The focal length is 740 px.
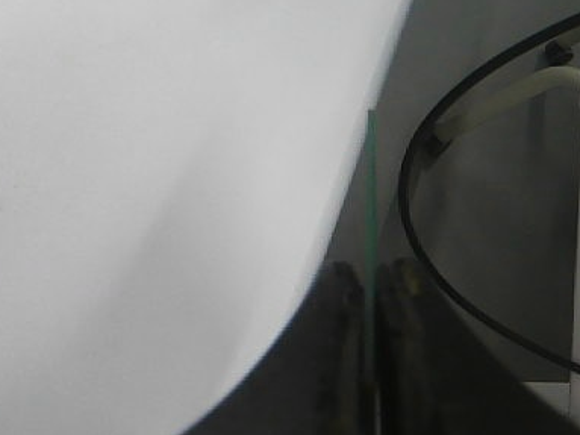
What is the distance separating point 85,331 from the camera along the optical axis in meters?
0.245

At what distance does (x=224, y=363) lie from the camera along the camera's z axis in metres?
0.256

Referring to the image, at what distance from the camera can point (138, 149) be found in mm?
277

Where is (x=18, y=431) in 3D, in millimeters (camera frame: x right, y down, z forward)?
(-76, 59, 228)

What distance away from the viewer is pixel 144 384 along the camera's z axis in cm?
24.5

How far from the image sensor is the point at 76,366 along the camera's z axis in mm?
240

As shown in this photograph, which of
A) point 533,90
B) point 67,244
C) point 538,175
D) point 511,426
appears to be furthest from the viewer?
point 538,175

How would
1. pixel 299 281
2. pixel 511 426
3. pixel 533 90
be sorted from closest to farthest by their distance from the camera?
pixel 511 426
pixel 299 281
pixel 533 90

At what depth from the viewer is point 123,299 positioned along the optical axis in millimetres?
254

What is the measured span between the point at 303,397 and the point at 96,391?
0.557 feet

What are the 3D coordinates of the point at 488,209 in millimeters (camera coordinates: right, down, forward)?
(362, -12, 1335)

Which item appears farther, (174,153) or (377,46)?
(377,46)

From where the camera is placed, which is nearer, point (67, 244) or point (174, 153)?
point (67, 244)

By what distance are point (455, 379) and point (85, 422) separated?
0.566 ft

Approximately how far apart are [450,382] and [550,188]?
4.661 ft

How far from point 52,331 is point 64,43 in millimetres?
110

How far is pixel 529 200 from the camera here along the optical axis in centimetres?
138.0

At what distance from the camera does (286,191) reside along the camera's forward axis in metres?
0.292

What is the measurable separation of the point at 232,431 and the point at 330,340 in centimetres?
2.8

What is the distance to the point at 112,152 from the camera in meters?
0.274

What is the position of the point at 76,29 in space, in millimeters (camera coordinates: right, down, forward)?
(-81, -72, 290)

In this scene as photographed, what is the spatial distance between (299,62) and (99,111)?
0.090 m
